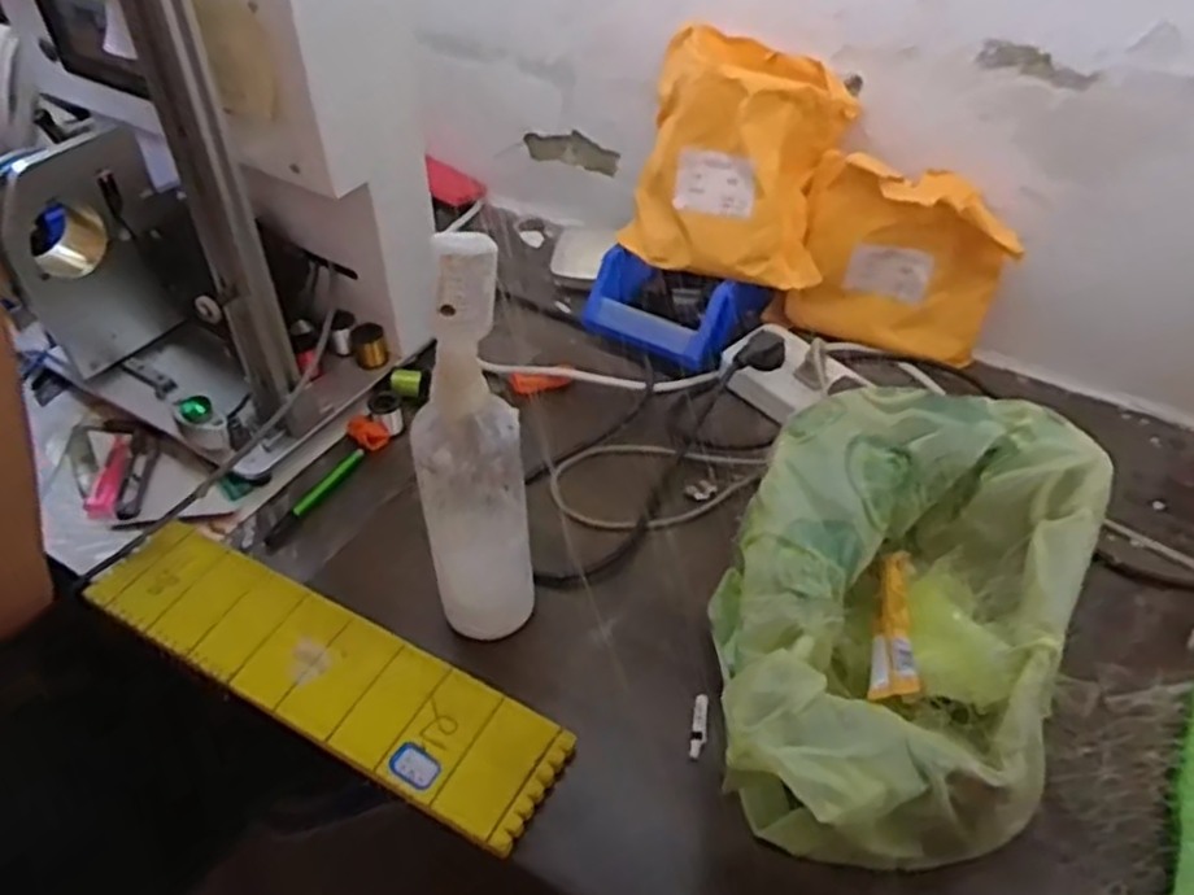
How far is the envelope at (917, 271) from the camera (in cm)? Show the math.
Opposite edges: (807, 199), (1023, 250)
Actual span ≈ 19.2 cm
Span in pixels = √((1023 − 807)² + (250 − 199)²) = 222 px
Focal length ≈ 890 px
Depth = focal length × actual span ÷ span in pixels = 890 × 19.2 ÷ 222 = 77.0 cm
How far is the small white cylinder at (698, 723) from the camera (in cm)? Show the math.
Opposite edges: (703, 693), (696, 760)
Actual span ≈ 4.2 cm
Span in pixels = √((703 − 696)² + (760 − 693)²) = 67 px
Depth = focal length × actual span ÷ span in pixels = 890 × 4.2 ÷ 67 = 55.8 cm
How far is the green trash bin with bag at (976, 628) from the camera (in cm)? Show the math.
Opposite edges: (910, 387), (910, 871)
Actual span ≈ 29.7 cm
Span in pixels = 871 − 387 = 484 px
Depth = focal length × actual span ÷ span in pixels = 890 × 29.7 ÷ 484 = 54.6 cm
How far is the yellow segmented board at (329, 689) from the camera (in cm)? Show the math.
Opposite edges: (135, 551), (541, 800)
Actual span ≈ 31.3 cm
Span in pixels = √((541 − 135)² + (800 − 551)²) = 476 px
Depth = focal length × actual span ÷ span in pixels = 890 × 31.3 ÷ 476 = 58.5 cm
